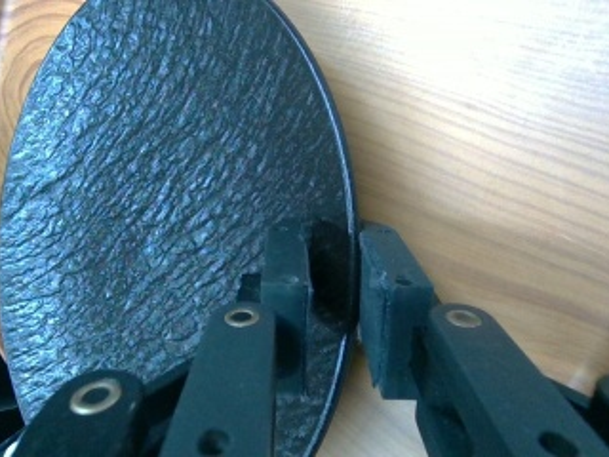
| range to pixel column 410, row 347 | 0.076 m. |
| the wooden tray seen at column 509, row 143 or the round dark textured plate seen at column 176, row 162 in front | The wooden tray. |
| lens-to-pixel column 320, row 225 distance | 0.100 m. |
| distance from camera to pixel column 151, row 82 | 0.159 m. |
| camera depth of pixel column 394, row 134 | 0.117 m. |
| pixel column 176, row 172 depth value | 0.151 m. |
